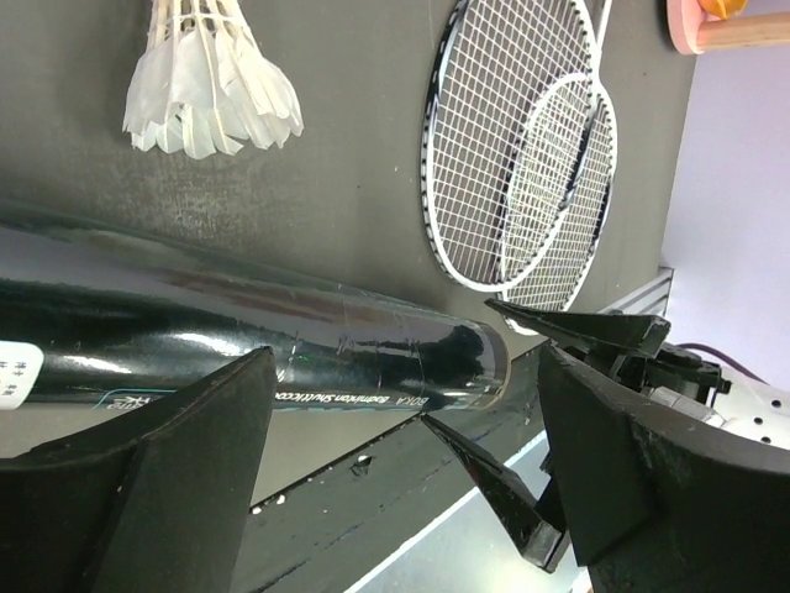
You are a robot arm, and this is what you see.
Quick one: is the long black shuttle tube right or left of the gripper in the frame? -> left
To bring the shuttlecock over to the long black shuttle tube, does the robot need to move it down or up in the image? -> down
Gripper needs clearance from the shuttlecock. Right or left? -> right
